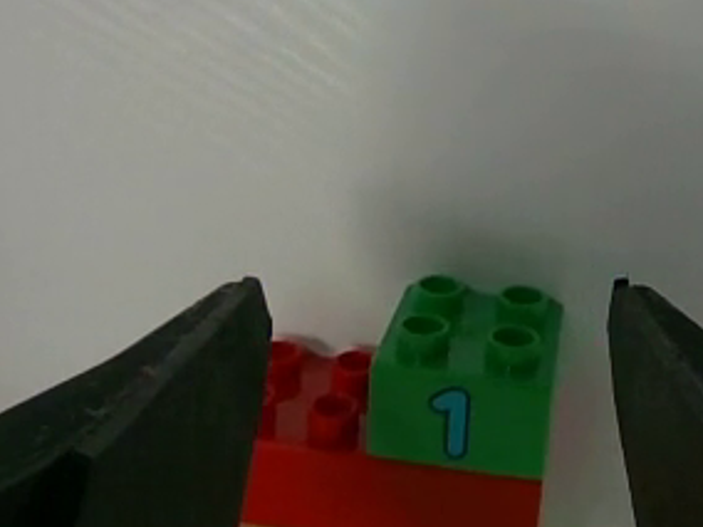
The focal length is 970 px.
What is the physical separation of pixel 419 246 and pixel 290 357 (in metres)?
0.034

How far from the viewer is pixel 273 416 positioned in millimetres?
188

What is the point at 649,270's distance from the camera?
7.12 inches

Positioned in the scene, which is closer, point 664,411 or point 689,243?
point 664,411

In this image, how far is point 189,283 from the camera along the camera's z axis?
0.685ft

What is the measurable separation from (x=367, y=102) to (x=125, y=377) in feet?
0.287

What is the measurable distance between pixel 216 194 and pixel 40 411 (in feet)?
0.332

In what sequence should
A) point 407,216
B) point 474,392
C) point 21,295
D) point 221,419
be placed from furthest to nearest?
point 21,295 > point 407,216 > point 474,392 > point 221,419

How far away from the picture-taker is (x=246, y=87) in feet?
0.614

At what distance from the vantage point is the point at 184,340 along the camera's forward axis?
124 mm

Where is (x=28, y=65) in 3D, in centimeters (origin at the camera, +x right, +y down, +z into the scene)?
(-6.3, -3.9, 19.7)

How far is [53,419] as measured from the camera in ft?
0.323

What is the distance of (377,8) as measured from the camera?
0.174 meters

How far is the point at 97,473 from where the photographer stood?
0.300 ft

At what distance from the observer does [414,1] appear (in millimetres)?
172

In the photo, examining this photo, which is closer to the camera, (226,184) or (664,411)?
(664,411)

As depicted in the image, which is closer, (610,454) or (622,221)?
(622,221)

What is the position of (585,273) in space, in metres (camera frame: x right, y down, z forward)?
(0.045, 0.002, 0.185)

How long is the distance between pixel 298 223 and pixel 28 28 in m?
0.064

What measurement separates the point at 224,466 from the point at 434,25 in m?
0.085

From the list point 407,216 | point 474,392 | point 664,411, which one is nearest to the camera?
point 664,411

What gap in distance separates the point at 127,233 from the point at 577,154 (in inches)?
3.71

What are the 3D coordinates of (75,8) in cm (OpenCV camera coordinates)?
(-5.2, -4.9, 19.0)
